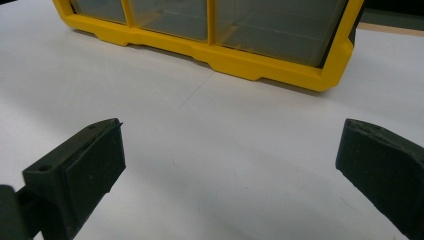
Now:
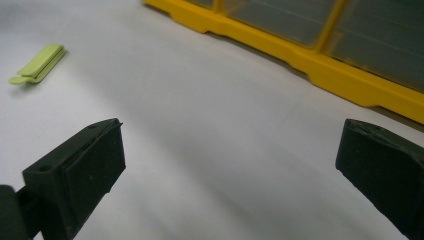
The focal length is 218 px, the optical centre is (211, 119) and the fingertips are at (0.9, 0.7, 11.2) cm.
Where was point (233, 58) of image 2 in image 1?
[149, 61]
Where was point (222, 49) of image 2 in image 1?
[140, 56]
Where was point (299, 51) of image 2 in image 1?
[196, 45]
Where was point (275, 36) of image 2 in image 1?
[178, 37]
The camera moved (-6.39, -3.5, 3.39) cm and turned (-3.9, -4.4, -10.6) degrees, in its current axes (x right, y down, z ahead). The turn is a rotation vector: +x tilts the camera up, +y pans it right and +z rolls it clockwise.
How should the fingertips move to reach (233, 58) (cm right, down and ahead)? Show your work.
In image 1: (149, 61)
Lens distortion: small
With the camera's turn undone = (149, 61) rotated by (3.9, 4.4, 10.6) degrees = (179, 37)
Parallax in x = 179 - 233 = -54 px
Pixels from centre = 179 - 211 = -32 px
Depth = (focal length × move right - pixels from centre × move ahead) / parallax = (218 × (-6.39) - (-32) × 3.39) / (-54) = (-1393.02 - (-108.48)) / (-54) = -1284.54 / (-54) = 23.8 cm
Right of the camera = (x - centre x) × depth / focal length = (233 - 211) × 23.8 / 218 = 2.4 cm
Down from the camera = (y - centre y) × depth / focal length = (58 - 119) × 23.8 / 218 = -6.7 cm
From the fingertips = (right, down, depth) - fingertips = (2.4, -6.7, 23.8) - (0.9, 0.7, 11.2) = (1.5, -7.4, 12.6) cm
If I closed now, would that point be between the fingertips? no
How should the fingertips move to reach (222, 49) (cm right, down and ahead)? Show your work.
In image 1: (140, 56)
Lens distortion: small
With the camera's turn undone = (140, 56) rotated by (3.9, 4.4, 10.6) degrees = (171, 30)
Parallax in x = 171 - 222 = -51 px
Pixels from centre = 171 - 211 = -40 px
Depth = (focal length × move right - pixels from centre × move ahead) / parallax = (218 × (-6.39) - (-40) × 3.39) / (-51) = (-1393.02 - (-135.6)) / (-51) = -1257.42 / (-51) = 24.7 cm
Right of the camera = (x - centre x) × depth / focal length = (222 - 211) × 24.7 / 218 = 1.2 cm
Down from the camera = (y - centre y) × depth / focal length = (49 - 119) × 24.7 / 218 = -7.9 cm
From the fingertips = (right, down, depth) - fingertips = (1.2, -7.9, 24.7) - (0.9, 0.7, 11.2) = (0.3, -8.6, 13.5) cm
If I closed now, would that point be between the fingertips? no
